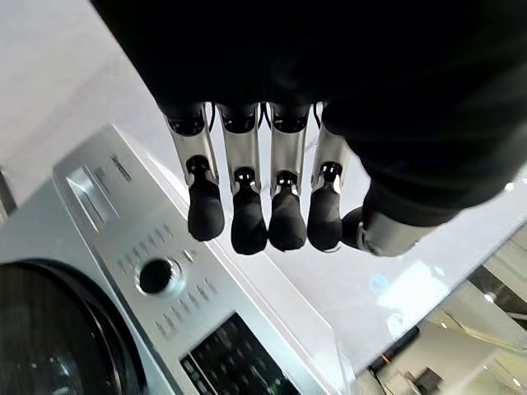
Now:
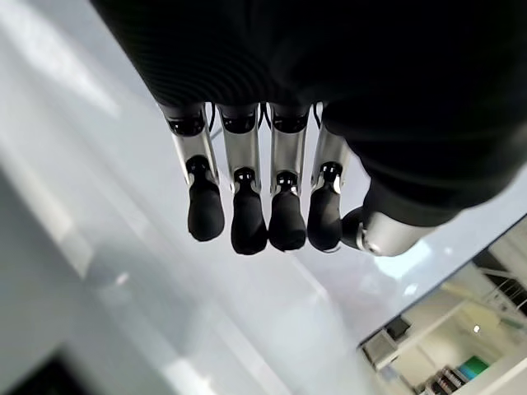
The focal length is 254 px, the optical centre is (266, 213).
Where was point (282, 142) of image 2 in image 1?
on the gripper
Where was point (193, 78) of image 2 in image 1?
on the gripper
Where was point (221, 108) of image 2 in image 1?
on the gripper
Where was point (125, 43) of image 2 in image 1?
on the gripper
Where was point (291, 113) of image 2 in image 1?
on the gripper
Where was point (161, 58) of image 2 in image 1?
on the gripper
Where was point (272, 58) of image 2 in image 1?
on the gripper
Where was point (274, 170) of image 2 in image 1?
on the gripper
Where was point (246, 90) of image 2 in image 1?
on the gripper
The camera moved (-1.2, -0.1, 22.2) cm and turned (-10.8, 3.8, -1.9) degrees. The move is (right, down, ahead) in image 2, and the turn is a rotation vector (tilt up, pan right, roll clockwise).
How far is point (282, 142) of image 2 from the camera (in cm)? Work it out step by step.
In image 1: it moves with the camera, so can't triangulate
Depth: about 12.3 cm
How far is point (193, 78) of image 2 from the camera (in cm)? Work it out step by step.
In image 1: it moves with the camera, so can't triangulate
Depth: about 7.0 cm
